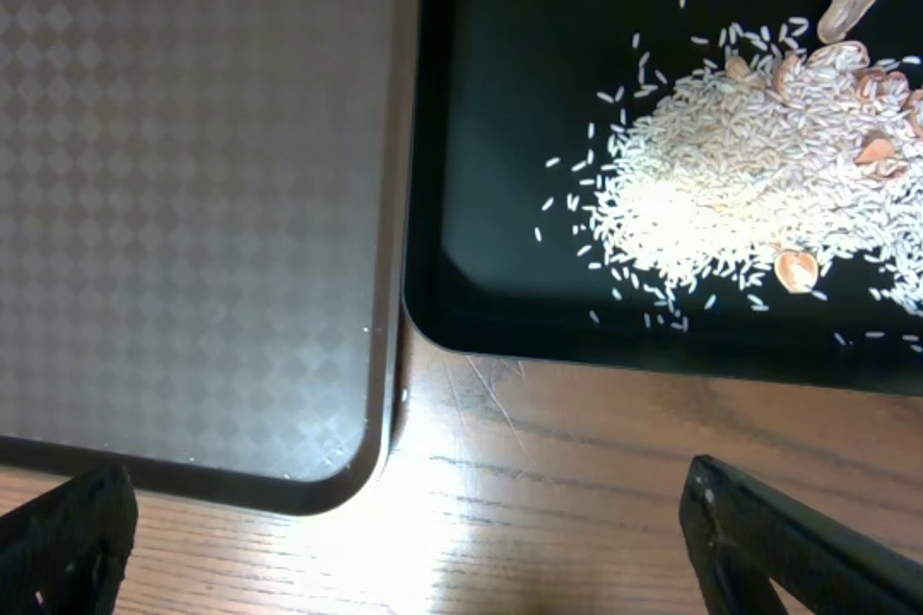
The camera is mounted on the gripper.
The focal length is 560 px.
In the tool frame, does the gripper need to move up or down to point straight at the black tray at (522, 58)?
up
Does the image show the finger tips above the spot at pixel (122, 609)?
yes
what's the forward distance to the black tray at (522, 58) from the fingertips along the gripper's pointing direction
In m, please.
0.192 m
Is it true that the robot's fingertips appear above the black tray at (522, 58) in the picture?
no
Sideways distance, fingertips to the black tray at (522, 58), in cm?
right: 5.3 cm
